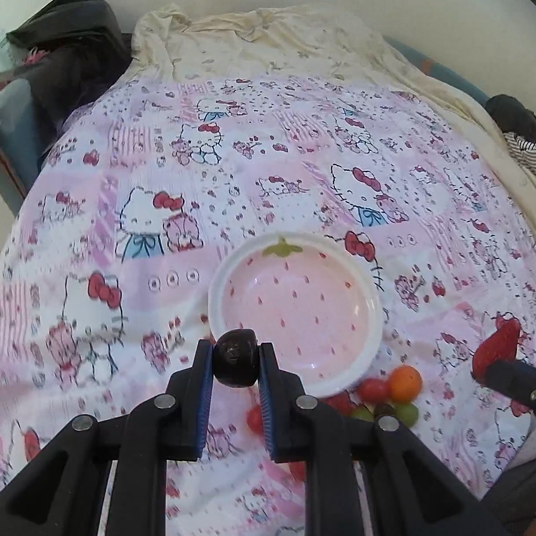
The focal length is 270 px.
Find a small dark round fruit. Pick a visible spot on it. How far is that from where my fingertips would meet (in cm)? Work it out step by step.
Where the fingertips would meet: at (233, 352), depth ≈ 13.1 cm
Small dark round fruit: at (235, 351), depth ≈ 11.1 cm
Forward = object depth - fingertip depth = 11.1 - 13.1 = -2.0 cm
Right of the fingertips ≈ 0.1 cm
Down from the fingertips ≈ -0.5 cm
Total distance = √(forward² + right² + down²) = √((-2.0)² + 0.1² + (-0.5)²) = 2.1 cm
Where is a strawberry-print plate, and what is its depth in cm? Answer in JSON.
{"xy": [304, 295], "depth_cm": 32.1}
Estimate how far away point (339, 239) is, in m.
0.342
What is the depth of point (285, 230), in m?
0.347
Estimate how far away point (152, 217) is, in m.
0.343
